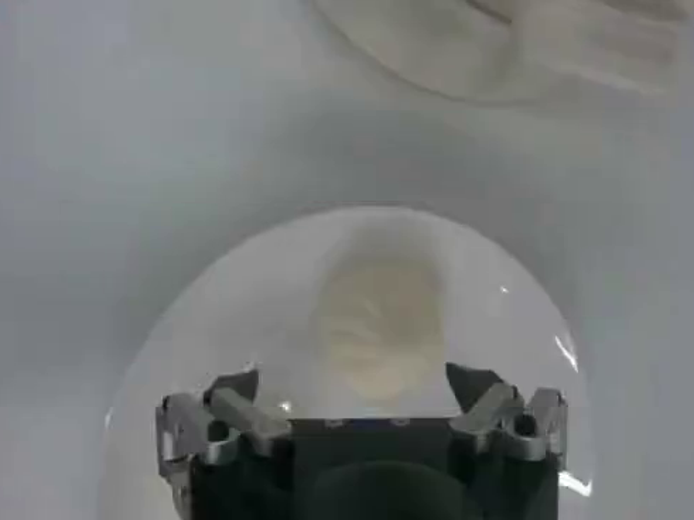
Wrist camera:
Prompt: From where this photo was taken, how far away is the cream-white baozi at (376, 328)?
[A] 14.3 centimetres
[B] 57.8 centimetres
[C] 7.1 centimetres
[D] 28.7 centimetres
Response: D

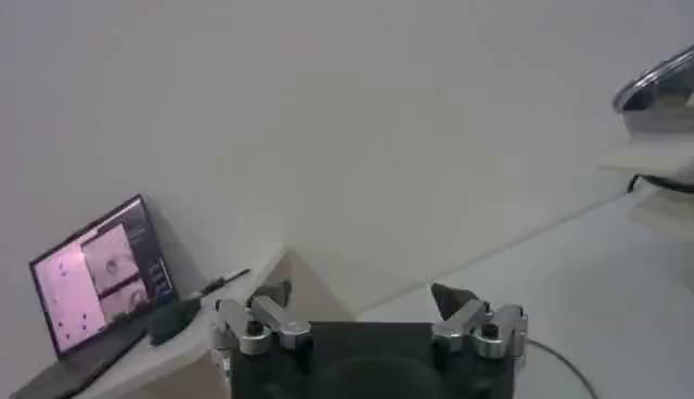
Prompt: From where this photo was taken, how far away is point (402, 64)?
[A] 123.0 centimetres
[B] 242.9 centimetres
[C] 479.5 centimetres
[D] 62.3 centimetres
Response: D

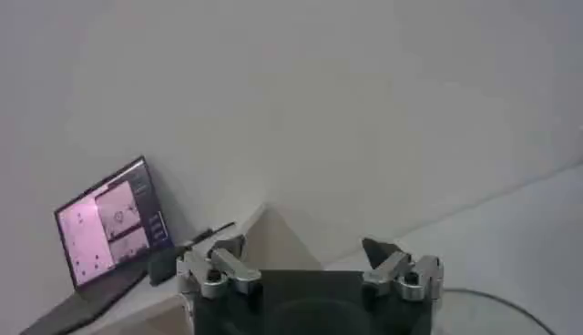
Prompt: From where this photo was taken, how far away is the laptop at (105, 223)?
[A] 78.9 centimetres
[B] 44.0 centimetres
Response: A

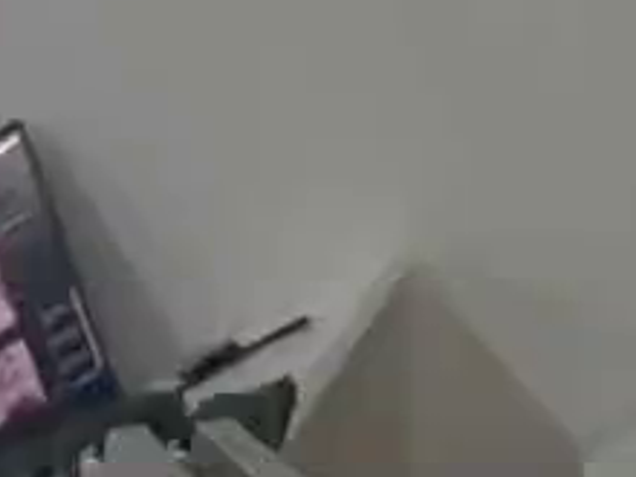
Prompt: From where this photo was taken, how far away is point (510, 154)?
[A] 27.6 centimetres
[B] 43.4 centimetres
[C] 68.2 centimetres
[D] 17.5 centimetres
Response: C

